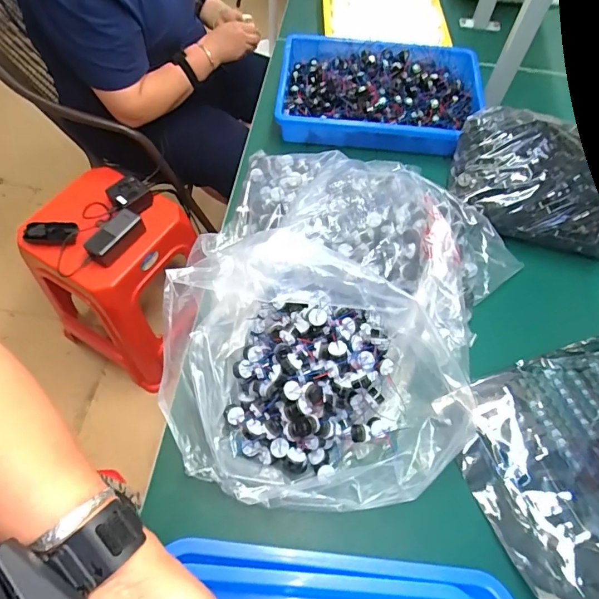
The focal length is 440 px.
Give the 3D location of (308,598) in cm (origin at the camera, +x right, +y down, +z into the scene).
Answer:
(1.0, 31.2, 46.1)

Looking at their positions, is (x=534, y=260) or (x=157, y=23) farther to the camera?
(x=157, y=23)

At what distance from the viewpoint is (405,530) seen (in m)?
0.530

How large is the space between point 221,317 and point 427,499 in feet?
1.077

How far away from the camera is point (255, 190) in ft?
2.269

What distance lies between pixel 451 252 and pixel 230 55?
783 millimetres

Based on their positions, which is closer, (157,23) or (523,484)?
(523,484)

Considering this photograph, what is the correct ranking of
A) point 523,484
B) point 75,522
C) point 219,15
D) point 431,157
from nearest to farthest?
point 75,522
point 523,484
point 431,157
point 219,15

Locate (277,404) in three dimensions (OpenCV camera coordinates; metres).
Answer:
(-0.026, 0.124, 0.521)

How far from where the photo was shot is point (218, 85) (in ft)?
4.270

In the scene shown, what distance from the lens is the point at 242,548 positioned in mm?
465

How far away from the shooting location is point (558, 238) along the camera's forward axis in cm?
67.8

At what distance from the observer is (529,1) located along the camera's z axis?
717mm

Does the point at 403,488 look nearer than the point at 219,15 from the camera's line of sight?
Yes

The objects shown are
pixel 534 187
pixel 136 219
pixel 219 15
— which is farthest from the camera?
pixel 219 15

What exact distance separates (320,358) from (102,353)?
0.966m

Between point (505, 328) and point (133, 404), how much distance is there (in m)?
1.048

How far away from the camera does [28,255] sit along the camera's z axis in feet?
3.419

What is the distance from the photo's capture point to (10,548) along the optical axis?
256mm

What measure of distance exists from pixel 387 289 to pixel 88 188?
0.856 m

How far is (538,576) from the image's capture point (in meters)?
0.475

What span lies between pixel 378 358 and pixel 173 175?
90.4 cm

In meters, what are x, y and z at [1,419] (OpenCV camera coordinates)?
(-0.181, 0.073, 0.268)
